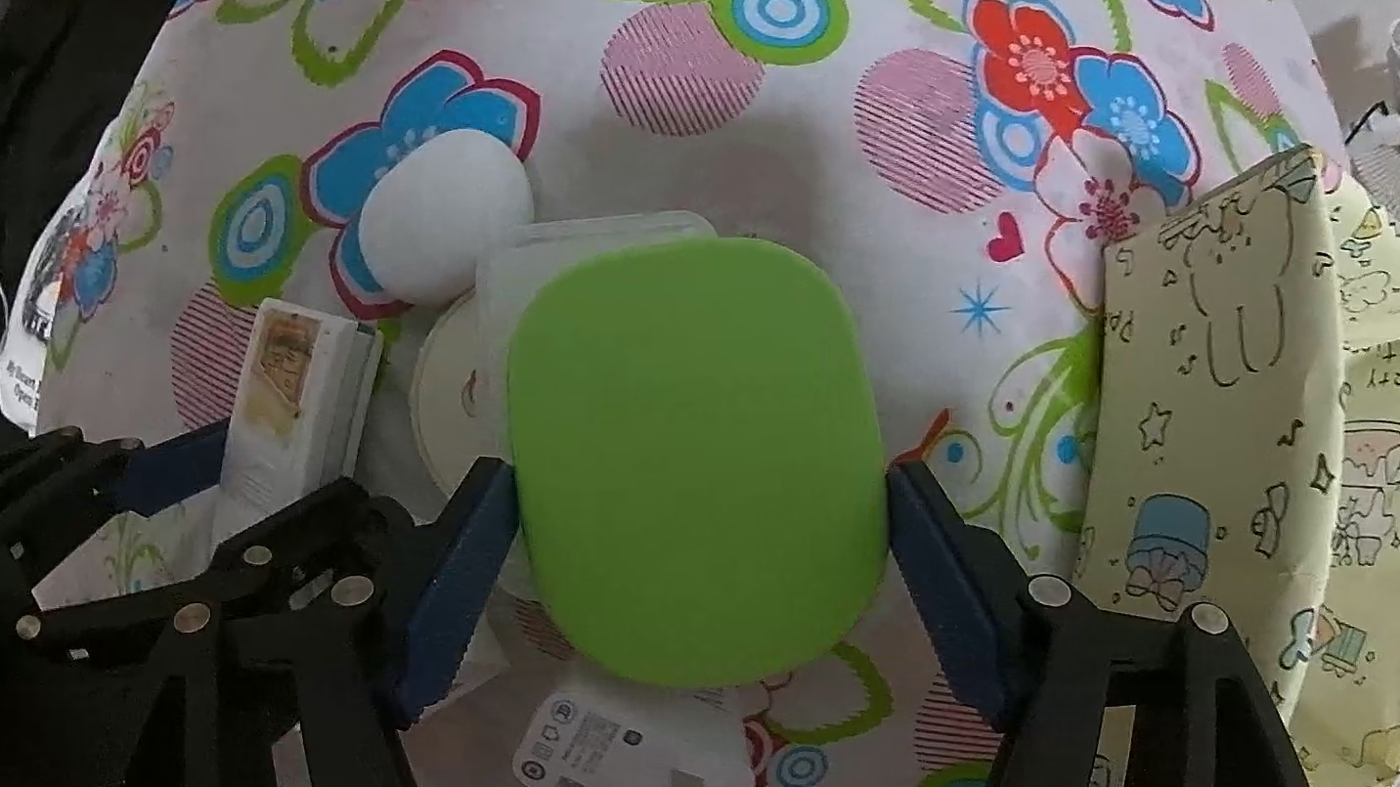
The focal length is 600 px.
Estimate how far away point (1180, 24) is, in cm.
20.6
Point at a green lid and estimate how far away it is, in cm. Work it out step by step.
Pixel: (695, 475)
Edges: (519, 495), (878, 429)
Size in pixels = sqrt((878 - 519)**2 + (495 - 429)**2) = 365 px
Actual size ~ 7.2 cm
Depth = focal length * actual size / size in pixels = 600 * 7.2 / 365 = 11.8 cm
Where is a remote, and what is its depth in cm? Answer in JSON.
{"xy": [300, 396], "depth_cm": 13.4}
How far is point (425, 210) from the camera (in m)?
0.158
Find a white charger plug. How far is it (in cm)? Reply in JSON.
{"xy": [629, 759], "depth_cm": 9.4}
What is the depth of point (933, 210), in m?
0.178
